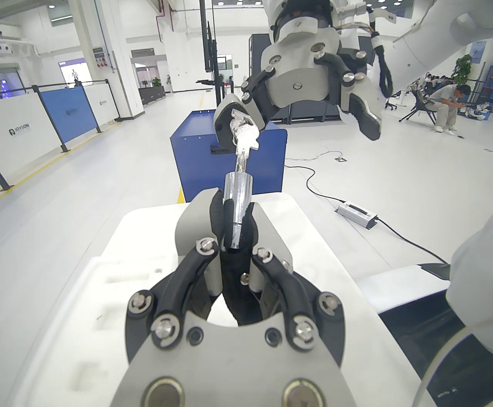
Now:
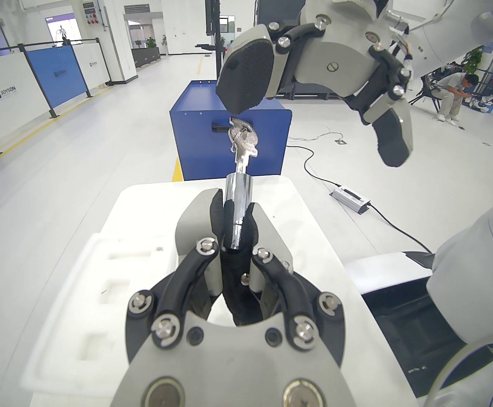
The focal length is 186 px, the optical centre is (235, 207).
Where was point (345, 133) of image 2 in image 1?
[345, 151]
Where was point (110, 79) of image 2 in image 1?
[119, 116]
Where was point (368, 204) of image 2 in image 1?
[375, 218]
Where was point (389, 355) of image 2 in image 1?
[412, 376]
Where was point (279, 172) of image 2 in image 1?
[279, 190]
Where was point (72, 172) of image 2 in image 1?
[80, 202]
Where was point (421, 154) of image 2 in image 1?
[423, 166]
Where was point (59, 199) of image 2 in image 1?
[67, 228]
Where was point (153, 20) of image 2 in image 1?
[158, 62]
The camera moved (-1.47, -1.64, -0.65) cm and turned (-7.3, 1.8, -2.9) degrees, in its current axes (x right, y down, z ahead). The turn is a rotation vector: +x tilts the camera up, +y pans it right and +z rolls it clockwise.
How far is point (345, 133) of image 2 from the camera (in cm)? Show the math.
In image 1: (345, 151)
Lens distortion: small
Corrected for the turn = (345, 151) rotated by (7.3, -1.8, 2.9) degrees = (345, 131)
Shift in y = 131 - 133 = -2 px, too small to triangulate
Estimated depth ≈ 265.2 cm
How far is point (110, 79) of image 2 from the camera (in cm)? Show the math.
In image 1: (119, 116)
Lens distortion: too large to triangulate
Estimated depth ≈ 487.4 cm
